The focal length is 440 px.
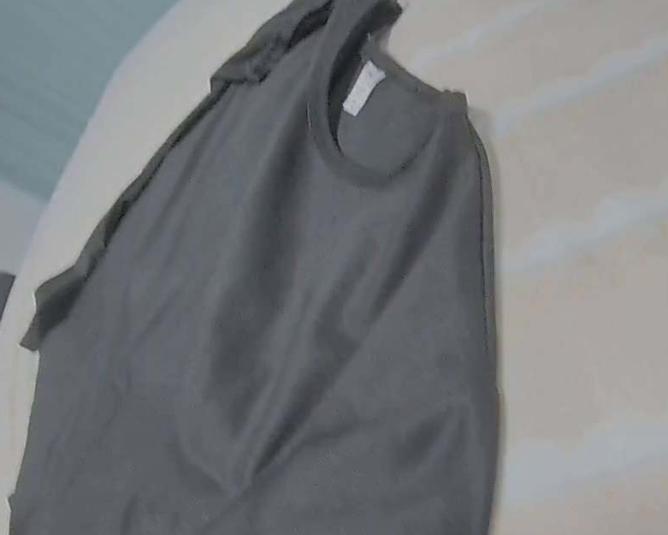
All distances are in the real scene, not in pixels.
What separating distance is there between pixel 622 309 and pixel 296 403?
0.429 ft

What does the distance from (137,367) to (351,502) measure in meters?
0.21

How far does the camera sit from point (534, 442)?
4.74 inches

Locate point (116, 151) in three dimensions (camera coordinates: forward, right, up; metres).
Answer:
(0.679, -0.337, 0.188)

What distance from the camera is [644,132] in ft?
0.48

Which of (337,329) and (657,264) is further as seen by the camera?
(337,329)

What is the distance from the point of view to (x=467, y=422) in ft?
0.43

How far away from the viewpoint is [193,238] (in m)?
0.33

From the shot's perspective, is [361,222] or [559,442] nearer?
[559,442]

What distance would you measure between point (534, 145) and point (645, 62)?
0.06 meters

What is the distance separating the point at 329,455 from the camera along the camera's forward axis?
0.16 metres

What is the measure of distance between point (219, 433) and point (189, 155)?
0.29 meters

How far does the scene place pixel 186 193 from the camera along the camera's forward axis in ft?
1.24

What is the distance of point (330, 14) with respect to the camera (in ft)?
1.08

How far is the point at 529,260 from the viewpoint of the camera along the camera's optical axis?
152 millimetres

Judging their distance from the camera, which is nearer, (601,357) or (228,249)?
(601,357)

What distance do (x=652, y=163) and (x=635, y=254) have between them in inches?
1.55

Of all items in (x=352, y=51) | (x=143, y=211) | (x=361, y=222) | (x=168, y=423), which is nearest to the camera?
(x=361, y=222)

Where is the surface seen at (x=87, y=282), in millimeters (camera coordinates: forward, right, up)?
(474, -274, -6)

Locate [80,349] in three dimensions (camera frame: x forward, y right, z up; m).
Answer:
(0.403, -0.247, -0.068)

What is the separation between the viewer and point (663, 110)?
0.472 ft

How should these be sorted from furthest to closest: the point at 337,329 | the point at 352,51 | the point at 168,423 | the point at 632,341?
1. the point at 352,51
2. the point at 168,423
3. the point at 337,329
4. the point at 632,341

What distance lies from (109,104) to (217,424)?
1111 millimetres
